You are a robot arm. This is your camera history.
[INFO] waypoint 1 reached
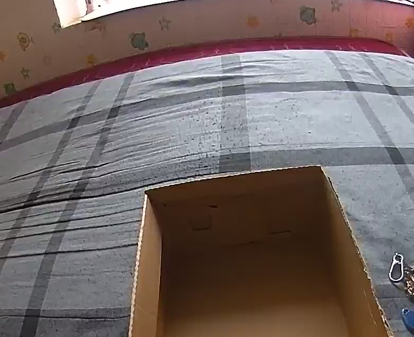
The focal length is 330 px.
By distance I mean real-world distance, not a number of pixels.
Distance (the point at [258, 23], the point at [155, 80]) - 61.1 cm
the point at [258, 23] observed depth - 127.9 cm
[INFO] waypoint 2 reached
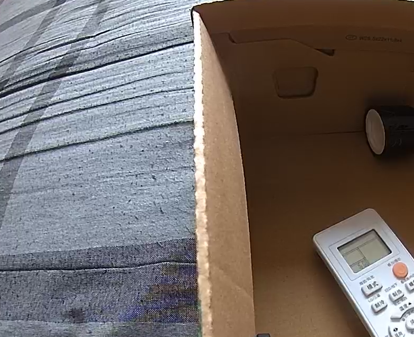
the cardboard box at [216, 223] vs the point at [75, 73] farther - the point at [75, 73]
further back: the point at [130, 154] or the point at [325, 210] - the point at [130, 154]
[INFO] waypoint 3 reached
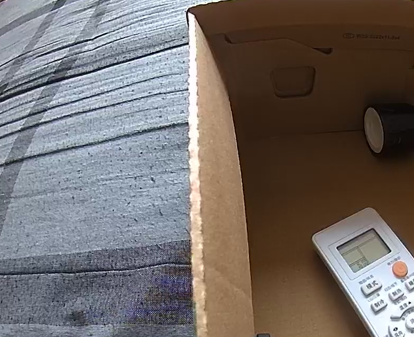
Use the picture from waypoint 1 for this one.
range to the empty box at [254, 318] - 34.7 cm
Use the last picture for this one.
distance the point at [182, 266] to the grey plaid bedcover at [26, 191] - 17.0 cm
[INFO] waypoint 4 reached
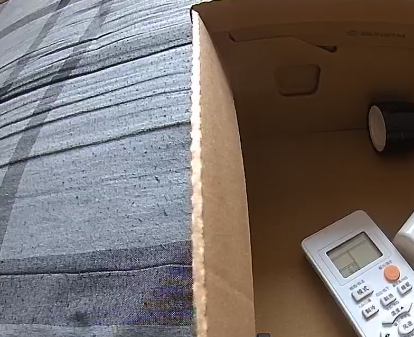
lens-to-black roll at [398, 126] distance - 19.5 cm
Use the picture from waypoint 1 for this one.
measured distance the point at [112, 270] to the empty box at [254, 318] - 21.7 cm
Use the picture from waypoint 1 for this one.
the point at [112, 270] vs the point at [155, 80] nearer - the point at [112, 270]
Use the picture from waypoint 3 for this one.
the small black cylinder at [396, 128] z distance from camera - 19.7 cm
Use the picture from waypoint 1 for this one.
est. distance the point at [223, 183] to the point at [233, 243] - 10.1 cm
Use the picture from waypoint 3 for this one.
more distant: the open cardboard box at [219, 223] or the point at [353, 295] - the point at [353, 295]
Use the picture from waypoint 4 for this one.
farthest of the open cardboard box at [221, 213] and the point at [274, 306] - the point at [274, 306]
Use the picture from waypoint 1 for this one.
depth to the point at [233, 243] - 44.1 cm
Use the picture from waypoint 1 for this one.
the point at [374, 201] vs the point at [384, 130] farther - the point at [384, 130]
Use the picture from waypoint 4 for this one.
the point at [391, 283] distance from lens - 14.4 cm
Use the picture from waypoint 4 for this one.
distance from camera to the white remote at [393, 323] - 12.8 cm
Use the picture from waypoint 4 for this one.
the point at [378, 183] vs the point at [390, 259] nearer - the point at [390, 259]
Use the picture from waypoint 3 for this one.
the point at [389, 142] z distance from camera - 19.9 cm
